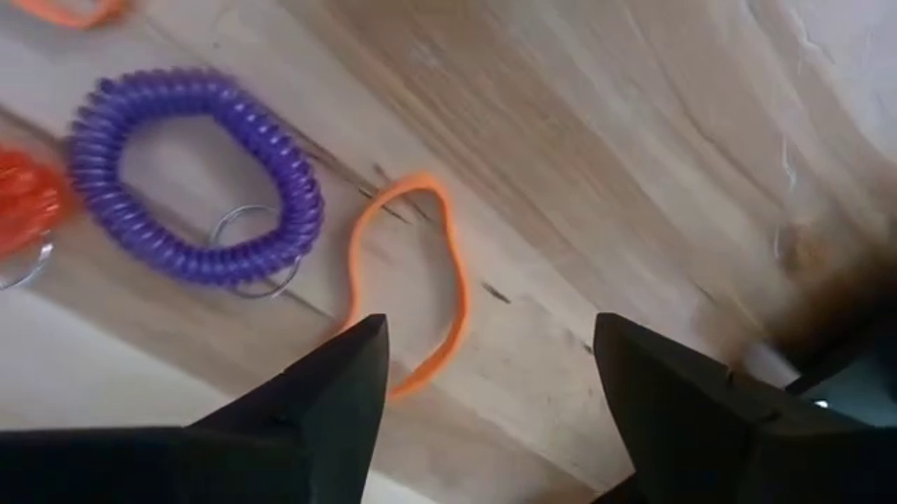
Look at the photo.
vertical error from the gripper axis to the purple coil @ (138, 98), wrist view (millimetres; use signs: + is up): +53
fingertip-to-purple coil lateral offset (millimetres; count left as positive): +78
